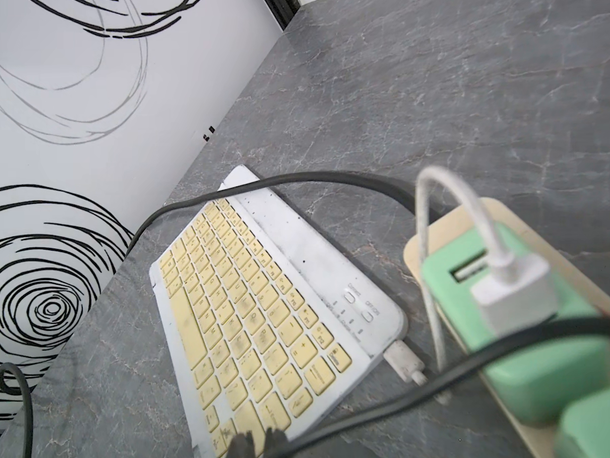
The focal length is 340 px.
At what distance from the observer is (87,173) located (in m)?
0.43

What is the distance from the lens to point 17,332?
40.5 centimetres

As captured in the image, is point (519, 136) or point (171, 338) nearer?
point (519, 136)

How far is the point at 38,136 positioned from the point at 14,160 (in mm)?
38

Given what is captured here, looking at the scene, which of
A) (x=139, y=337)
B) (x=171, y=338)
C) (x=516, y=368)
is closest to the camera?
(x=516, y=368)

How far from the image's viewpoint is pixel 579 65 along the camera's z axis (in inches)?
8.40

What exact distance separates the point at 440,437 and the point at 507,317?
0.10 meters

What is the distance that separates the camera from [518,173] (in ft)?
0.65

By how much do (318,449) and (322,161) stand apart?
0.20 metres

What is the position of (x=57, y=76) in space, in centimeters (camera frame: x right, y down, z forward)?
(-30.1, -17.2, 38.7)

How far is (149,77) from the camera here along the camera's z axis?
1.489 feet

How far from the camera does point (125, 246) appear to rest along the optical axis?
478mm

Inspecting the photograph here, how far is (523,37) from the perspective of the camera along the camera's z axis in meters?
0.25

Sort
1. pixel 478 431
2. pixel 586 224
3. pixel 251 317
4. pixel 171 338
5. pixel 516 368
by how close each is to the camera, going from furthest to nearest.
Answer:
pixel 171 338 → pixel 251 317 → pixel 586 224 → pixel 478 431 → pixel 516 368

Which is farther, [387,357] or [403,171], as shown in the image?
[403,171]

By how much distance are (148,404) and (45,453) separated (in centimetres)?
15.5

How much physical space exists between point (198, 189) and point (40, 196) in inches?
8.29

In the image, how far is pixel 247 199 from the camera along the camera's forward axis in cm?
31.7

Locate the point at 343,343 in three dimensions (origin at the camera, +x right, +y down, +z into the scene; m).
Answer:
(0.020, 0.059, 0.190)

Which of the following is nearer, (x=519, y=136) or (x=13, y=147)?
(x=519, y=136)

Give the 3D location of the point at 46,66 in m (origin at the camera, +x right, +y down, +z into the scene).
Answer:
(-0.308, -0.180, 0.379)

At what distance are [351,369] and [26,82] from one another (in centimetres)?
46.0

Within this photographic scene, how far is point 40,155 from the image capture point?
0.39 m
